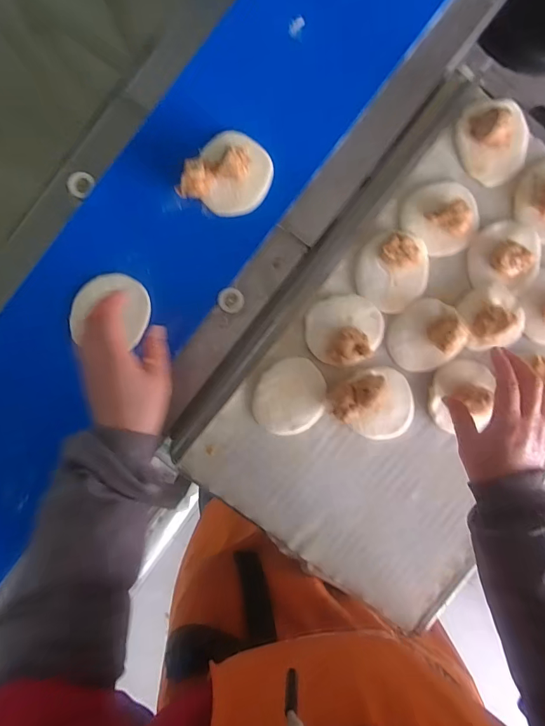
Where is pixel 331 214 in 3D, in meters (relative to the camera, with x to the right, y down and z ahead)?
(0.075, -0.188, 0.524)

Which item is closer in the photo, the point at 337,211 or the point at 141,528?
the point at 141,528

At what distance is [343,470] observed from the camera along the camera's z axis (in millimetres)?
521

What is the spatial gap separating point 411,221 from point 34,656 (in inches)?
22.65

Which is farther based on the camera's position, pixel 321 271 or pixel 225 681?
pixel 321 271

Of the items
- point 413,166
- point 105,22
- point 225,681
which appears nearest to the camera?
point 225,681

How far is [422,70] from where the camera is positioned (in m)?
0.517

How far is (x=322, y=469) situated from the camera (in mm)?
519

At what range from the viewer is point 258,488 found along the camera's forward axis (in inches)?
20.24

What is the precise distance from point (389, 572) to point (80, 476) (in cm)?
40.2

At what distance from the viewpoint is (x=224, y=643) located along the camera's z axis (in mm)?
436

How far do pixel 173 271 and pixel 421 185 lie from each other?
323mm

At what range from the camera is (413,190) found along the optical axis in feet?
1.670

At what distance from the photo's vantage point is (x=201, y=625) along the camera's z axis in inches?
17.73

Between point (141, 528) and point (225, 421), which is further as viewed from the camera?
point (225, 421)

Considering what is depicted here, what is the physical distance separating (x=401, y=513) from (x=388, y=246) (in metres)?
0.335

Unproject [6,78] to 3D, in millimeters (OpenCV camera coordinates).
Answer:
(-868, -930, 1347)

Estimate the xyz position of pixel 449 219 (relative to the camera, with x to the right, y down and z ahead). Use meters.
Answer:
(0.204, -0.165, 0.475)

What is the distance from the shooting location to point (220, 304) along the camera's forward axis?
515 millimetres

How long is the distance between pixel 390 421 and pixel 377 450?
0.134 ft

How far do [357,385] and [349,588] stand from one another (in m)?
0.266

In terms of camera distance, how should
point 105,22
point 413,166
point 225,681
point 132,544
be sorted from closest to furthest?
1. point 225,681
2. point 132,544
3. point 413,166
4. point 105,22

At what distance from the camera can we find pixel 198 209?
506 millimetres
